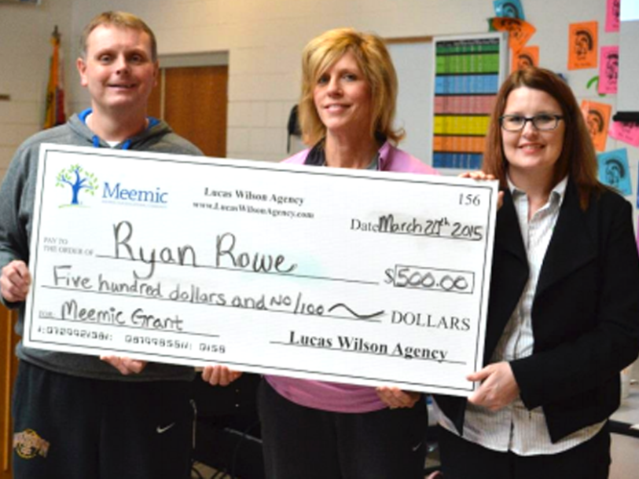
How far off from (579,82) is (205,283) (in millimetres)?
3866

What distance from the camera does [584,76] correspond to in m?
5.32

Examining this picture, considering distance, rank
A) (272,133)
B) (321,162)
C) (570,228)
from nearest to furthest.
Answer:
(570,228), (321,162), (272,133)

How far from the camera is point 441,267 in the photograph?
1898mm

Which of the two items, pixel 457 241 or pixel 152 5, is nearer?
pixel 457 241

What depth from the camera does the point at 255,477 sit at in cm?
356

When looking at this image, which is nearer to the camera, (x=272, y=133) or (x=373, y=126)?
(x=373, y=126)

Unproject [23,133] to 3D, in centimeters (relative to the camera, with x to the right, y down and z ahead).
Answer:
(-290, -105, 934)

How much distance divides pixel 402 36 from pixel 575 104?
4724 mm

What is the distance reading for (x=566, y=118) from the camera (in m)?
1.81

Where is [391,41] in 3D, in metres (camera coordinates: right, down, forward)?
(0.49, -1.35, 6.50)

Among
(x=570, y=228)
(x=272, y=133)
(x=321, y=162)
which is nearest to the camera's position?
(x=570, y=228)

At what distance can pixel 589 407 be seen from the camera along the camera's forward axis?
1.77m

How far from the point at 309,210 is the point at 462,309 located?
1.21 feet

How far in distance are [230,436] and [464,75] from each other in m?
3.19

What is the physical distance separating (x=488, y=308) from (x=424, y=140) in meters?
4.52

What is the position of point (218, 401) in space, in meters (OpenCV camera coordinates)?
(-0.40, 0.64, 3.76)

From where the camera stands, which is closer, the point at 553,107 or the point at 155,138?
the point at 553,107

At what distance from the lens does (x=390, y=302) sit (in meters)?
1.92

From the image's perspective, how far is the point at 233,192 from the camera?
6.50ft

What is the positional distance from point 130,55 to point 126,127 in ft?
0.53

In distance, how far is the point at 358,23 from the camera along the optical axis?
670cm

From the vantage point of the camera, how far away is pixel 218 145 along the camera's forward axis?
816 centimetres
